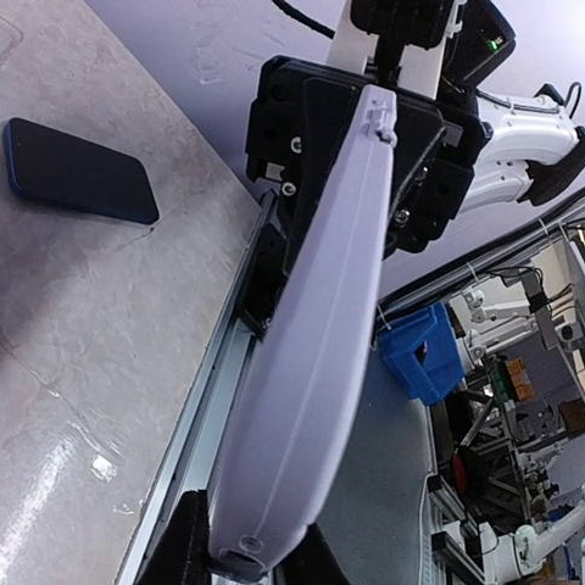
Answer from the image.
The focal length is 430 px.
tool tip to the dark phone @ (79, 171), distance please Roughly 0.285 meters
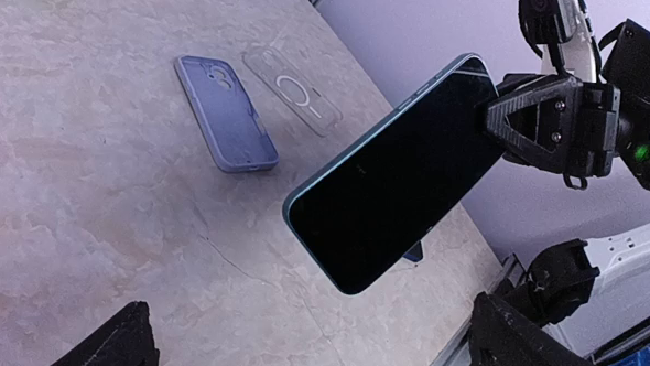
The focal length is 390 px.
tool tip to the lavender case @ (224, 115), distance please Roughly 0.326 meters
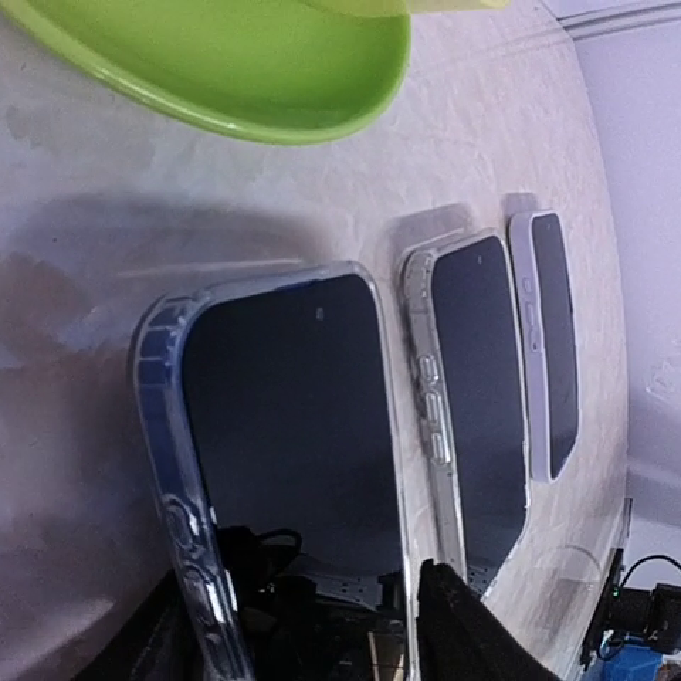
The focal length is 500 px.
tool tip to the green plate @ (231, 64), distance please Roughly 0.116 meters
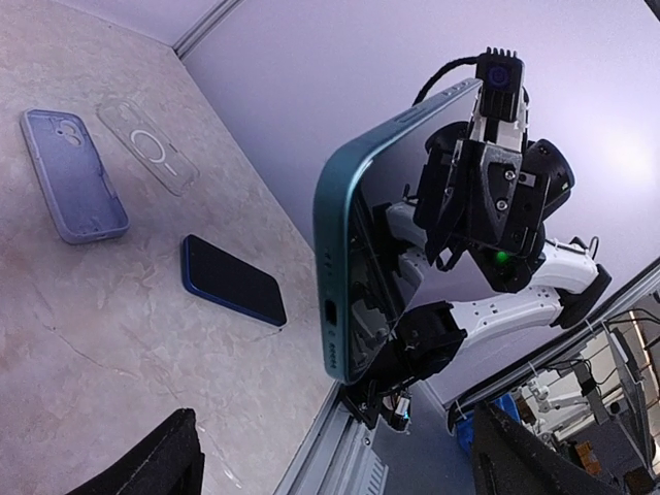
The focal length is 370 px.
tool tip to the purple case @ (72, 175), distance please Roughly 0.314 meters
